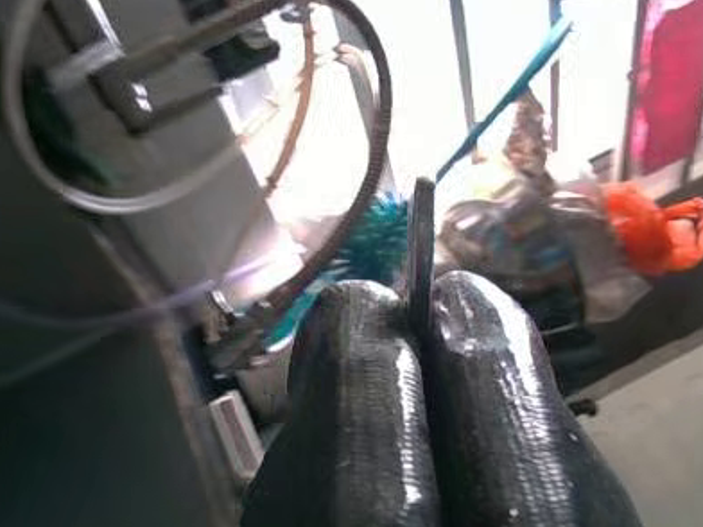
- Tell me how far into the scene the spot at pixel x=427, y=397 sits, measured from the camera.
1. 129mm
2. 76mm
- 2
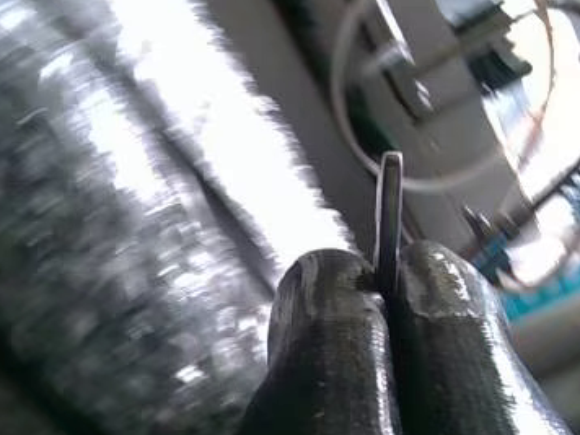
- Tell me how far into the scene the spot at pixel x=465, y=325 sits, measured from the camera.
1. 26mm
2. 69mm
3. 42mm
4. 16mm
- 2
